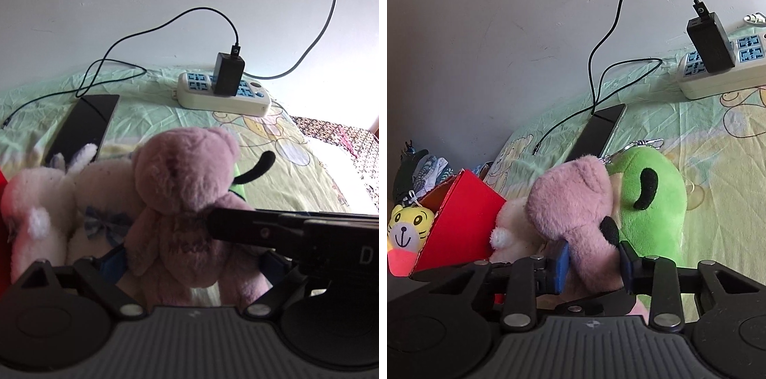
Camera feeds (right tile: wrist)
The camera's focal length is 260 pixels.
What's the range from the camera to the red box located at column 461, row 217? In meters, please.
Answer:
0.28 meters
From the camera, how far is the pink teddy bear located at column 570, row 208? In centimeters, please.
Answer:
15 centimeters
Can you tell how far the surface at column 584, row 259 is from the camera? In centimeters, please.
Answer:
13 centimeters
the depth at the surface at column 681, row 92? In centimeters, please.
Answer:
33 centimeters
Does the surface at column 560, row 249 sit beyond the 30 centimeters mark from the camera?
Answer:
no
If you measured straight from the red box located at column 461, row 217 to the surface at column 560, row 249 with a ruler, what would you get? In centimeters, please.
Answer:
21 centimeters
